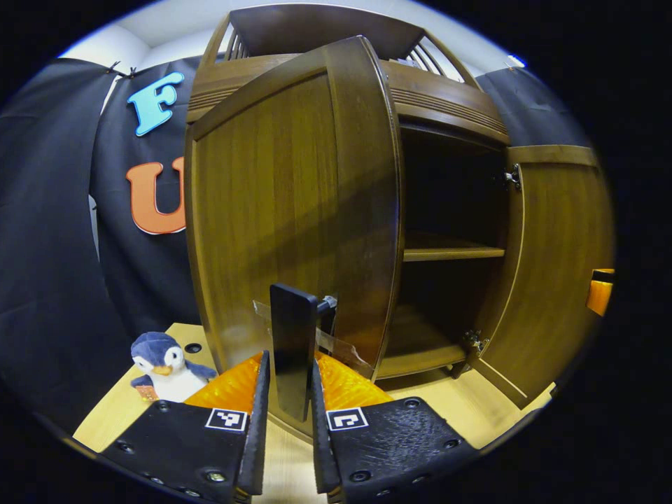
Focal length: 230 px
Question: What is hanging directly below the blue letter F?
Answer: A red-orange letter U.

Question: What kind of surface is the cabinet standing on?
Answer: It stands on a light wooden surface.

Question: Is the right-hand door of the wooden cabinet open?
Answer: Yes, the right-hand door is swung open.

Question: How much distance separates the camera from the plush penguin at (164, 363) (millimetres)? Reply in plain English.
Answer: Roughly 249 mm from the viewpoint.

